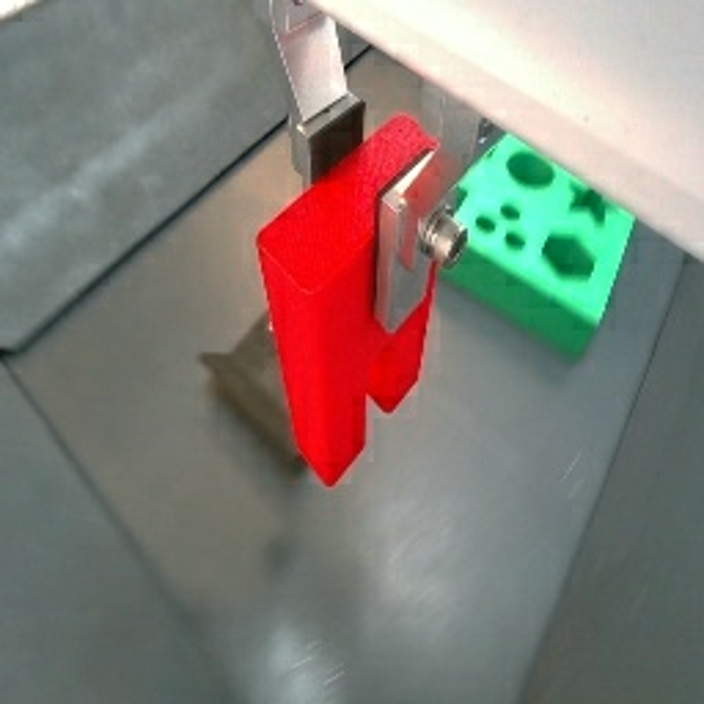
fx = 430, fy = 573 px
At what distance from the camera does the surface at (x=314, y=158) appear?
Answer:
Looking through the camera, the surface at (x=314, y=158) is about 133 mm away.
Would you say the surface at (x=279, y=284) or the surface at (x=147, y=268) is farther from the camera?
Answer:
Comparing the surface at (x=147, y=268) and the surface at (x=279, y=284), the more distant object is the surface at (x=147, y=268).
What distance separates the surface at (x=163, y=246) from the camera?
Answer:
Judging by eye, the surface at (x=163, y=246) is 500 mm from the camera.
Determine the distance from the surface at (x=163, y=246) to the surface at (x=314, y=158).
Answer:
Straight-line distance, the surface at (x=163, y=246) to the surface at (x=314, y=158): 421 mm.
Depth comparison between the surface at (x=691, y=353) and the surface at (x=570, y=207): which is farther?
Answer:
Comparing the surface at (x=570, y=207) and the surface at (x=691, y=353), the more distant object is the surface at (x=570, y=207).
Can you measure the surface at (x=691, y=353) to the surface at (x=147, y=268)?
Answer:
From the surface at (x=691, y=353) to the surface at (x=147, y=268) it is 556 mm.
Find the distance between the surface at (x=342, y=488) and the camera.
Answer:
The distance from the camera to the surface at (x=342, y=488) is 371 mm.
